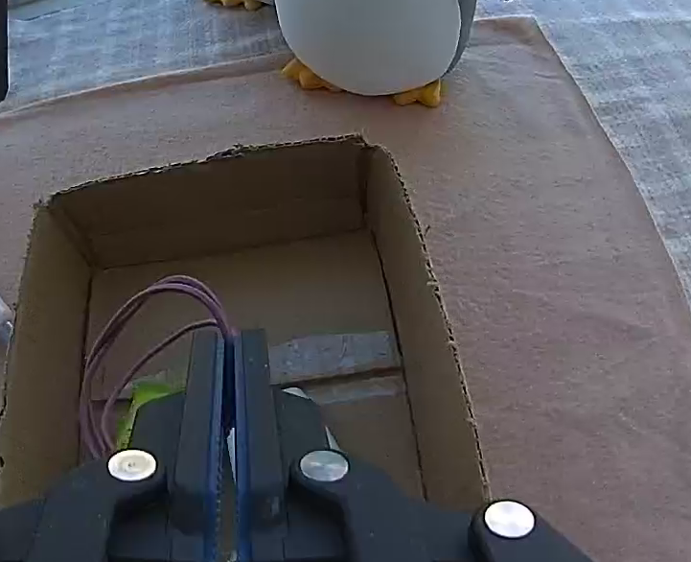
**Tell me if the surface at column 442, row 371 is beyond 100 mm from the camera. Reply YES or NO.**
YES

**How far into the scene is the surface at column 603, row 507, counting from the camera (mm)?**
about 235 mm

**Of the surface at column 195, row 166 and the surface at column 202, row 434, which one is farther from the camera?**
the surface at column 195, row 166

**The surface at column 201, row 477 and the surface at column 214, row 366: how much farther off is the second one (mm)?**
about 28 mm

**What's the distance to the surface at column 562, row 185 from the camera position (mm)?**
about 325 mm

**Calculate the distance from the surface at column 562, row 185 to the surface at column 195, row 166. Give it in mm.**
about 206 mm

